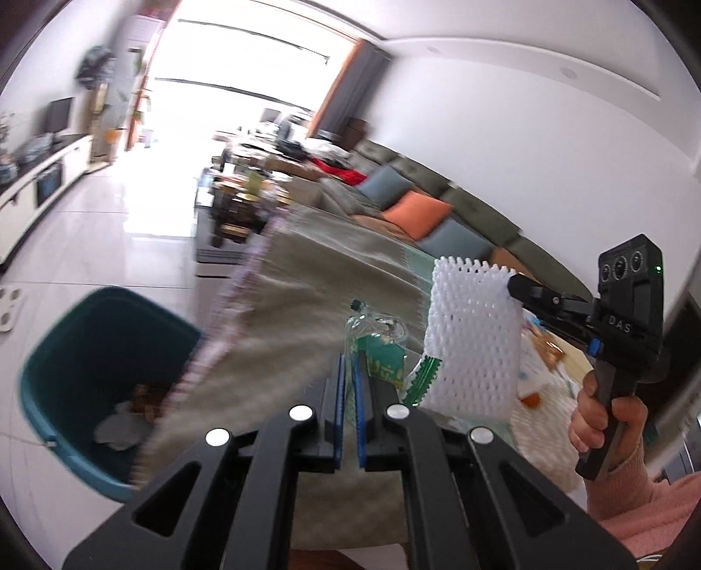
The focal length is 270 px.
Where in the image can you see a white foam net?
(475, 333)

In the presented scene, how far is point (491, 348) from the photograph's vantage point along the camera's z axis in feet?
0.56

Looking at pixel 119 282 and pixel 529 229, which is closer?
pixel 119 282

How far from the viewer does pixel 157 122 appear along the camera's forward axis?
9.149 feet

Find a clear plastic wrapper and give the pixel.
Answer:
(380, 347)

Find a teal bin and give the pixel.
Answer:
[78, 347]

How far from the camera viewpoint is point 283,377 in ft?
0.59

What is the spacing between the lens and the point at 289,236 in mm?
310

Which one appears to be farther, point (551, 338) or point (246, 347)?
point (551, 338)

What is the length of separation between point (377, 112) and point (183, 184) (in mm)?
2604

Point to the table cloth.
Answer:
(306,307)

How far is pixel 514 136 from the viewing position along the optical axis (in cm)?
166.9

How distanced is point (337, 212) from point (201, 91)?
3551mm

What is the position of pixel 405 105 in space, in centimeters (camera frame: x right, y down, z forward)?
(65.7, -224.8, 264.8)

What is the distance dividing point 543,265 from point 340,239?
1.61 m

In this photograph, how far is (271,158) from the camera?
5.213 feet

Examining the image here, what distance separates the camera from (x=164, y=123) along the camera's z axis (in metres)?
2.87

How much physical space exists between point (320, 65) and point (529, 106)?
12.323 feet

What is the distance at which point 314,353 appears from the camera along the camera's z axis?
209 millimetres

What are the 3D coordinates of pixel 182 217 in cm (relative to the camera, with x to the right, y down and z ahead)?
(-120.1, -52.8, 159.8)

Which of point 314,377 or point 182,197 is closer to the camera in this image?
point 314,377
